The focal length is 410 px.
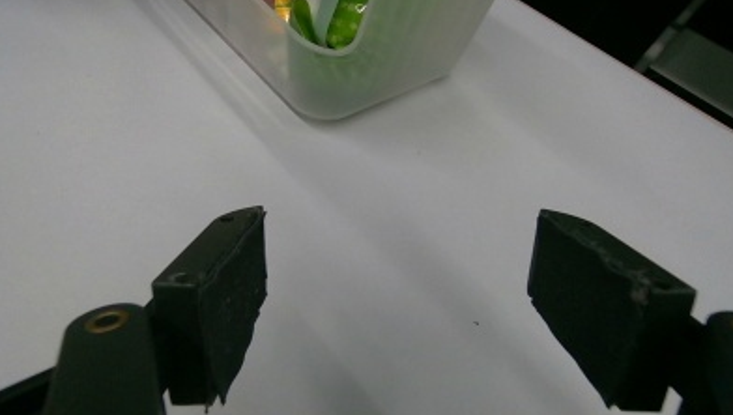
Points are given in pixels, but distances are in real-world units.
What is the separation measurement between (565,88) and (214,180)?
27.0 centimetres

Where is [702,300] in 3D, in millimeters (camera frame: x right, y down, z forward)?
(176, 49, 216)

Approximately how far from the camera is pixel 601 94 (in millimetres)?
324

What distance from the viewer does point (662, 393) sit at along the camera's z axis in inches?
2.82

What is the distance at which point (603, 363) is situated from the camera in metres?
0.076

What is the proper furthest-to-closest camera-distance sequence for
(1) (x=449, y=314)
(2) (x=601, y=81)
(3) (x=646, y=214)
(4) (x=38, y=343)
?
(2) (x=601, y=81) > (3) (x=646, y=214) > (1) (x=449, y=314) > (4) (x=38, y=343)

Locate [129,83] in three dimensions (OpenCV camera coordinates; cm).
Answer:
(-12.7, -6.7, 21.3)

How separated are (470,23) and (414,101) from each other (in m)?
0.056

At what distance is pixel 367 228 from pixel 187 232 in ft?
0.258

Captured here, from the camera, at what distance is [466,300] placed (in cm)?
18.0

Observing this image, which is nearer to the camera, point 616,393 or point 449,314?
point 616,393

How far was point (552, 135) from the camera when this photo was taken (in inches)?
10.75

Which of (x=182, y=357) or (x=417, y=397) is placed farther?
(x=417, y=397)

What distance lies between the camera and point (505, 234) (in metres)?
0.209

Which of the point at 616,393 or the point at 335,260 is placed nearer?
the point at 616,393

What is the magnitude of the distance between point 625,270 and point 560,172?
19.7cm

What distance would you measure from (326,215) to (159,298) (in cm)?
12.7

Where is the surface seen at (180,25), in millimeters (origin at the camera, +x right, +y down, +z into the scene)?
(-117, -115, 250)

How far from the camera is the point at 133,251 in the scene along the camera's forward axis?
6.30 inches

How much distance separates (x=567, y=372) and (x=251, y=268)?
5.77 inches

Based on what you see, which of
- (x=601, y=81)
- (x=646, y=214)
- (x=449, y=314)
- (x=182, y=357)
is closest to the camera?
(x=182, y=357)

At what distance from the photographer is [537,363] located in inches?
6.67

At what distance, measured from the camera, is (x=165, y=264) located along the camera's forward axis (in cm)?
15.9
